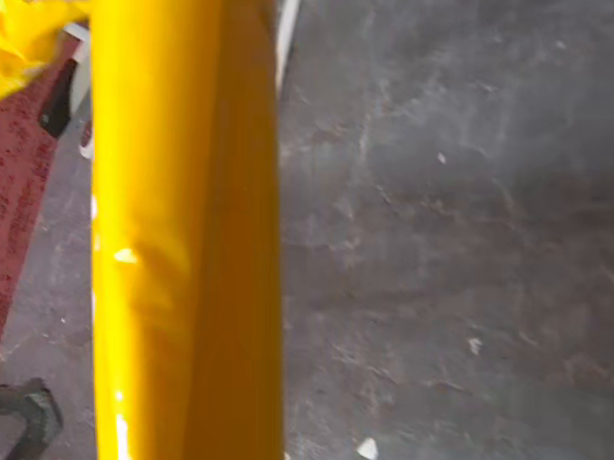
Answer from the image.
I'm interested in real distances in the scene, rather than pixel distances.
Give an estimate of the distance between the spot at (417,28) and the spot at (363,153). Answer: 5.8 cm
Would you say the spot at (428,213) lies more than 70 cm from where the camera is? (Y/N) Answer: N
Compute the depth of the spot at (417,28) in camera coordinates. Answer: 33.1 cm
Tell me how far into the scene the spot at (489,2) sits, measured from the camera. Answer: 30.7 cm
Which one is less deep in the scene, the spot at (529,14) or the spot at (203,181)? Answer: The spot at (203,181)
How far from the camera would you say the spot at (471,317) is? Answer: 26.1 cm
